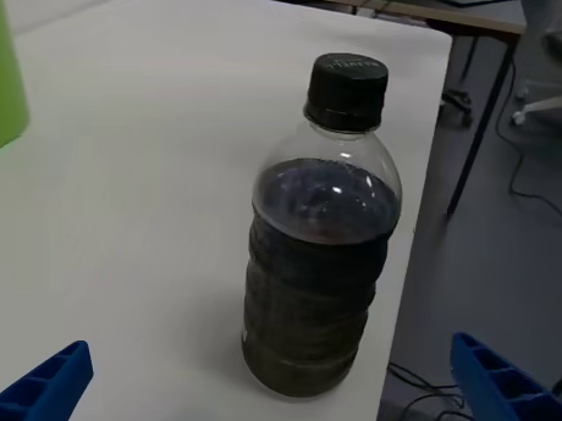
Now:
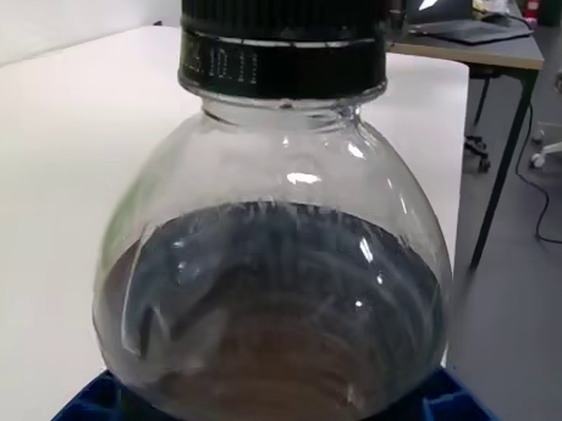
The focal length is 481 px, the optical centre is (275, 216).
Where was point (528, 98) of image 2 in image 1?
[509, 60]
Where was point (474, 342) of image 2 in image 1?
[444, 281]
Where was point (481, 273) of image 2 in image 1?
[455, 222]
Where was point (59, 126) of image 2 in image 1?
[110, 83]
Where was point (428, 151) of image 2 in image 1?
[407, 115]
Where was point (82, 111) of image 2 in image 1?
[125, 70]
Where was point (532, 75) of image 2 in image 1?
[513, 38]
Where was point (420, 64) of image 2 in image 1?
[409, 33]
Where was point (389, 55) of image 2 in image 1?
[382, 23]
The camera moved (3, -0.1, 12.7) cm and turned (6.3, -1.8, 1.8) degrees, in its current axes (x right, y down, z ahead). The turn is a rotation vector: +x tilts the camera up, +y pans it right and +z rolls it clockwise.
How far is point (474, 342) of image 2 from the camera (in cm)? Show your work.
Same point in image 1: (444, 281)
Lens distortion: small
Without the rotation = (444, 281) rotated by (-6.3, 1.8, -1.8) degrees = (468, 331)
Shift in y = 331 - 342 = -11 px
Pixels from centre = 331 - 216 = 115 px
Depth = (focal length * move down - pixels from centre * move ahead) / shift = (481 * (-0.1) - 115 * 12.7) / (-11) = (-48.1 - 1460.5) / (-11) = -1508.6 / (-11) = 137.1 cm
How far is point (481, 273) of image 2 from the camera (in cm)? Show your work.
Same point in image 1: (455, 222)
Lens distortion: small
Without the rotation = (455, 222) rotated by (-6.3, 1.8, -1.8) degrees = (475, 270)
Shift in x = 475 - 481 = -6 px, too small to triangulate
Depth ≈ 165.2 cm
